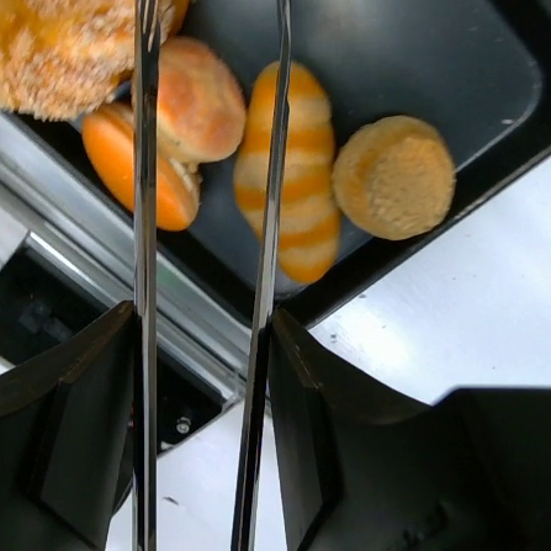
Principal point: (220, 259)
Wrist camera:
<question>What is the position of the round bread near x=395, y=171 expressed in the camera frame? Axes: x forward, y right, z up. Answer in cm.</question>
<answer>(24.9, 9.0, 4.5)</answer>
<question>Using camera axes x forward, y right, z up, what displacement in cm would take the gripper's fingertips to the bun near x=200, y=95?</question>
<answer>(9.0, -0.4, 9.8)</answer>
